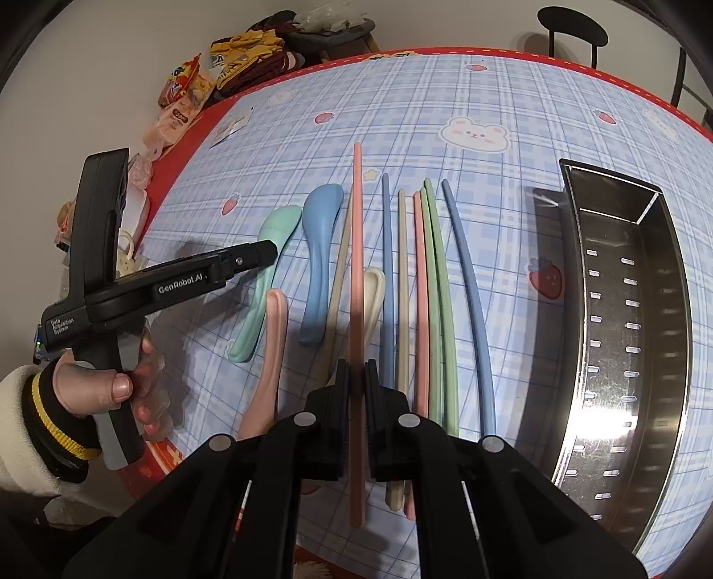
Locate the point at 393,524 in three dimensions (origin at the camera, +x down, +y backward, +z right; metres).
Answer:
(0.142, -0.125, 0.024)

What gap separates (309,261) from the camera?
8.49 inches

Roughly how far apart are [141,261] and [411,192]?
39.5cm

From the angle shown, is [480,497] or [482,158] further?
[482,158]

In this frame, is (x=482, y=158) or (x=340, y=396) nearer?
(x=340, y=396)

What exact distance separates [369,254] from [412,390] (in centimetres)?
9.9

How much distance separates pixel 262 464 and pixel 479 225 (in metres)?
0.187

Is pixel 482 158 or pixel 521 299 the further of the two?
pixel 482 158

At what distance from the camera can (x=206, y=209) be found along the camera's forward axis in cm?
31.0

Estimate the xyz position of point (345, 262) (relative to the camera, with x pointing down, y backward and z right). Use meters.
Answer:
(-0.025, -0.202, -0.007)

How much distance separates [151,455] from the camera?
21.0cm

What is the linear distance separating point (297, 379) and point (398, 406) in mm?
115

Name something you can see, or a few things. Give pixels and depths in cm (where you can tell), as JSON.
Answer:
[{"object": "steel utensil tray", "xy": [632, 338]}, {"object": "green spoon", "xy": [276, 227], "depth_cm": 23.0}, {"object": "pink spoon", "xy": [269, 356], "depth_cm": 19.0}, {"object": "pink chopstick", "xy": [357, 249], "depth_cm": 15.3}, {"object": "cream spoon", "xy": [373, 294], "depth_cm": 17.3}]

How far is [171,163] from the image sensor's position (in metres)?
0.474

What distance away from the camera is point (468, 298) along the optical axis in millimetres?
161

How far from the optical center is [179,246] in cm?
30.8

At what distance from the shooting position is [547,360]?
0.130 meters

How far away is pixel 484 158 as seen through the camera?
0.193 metres
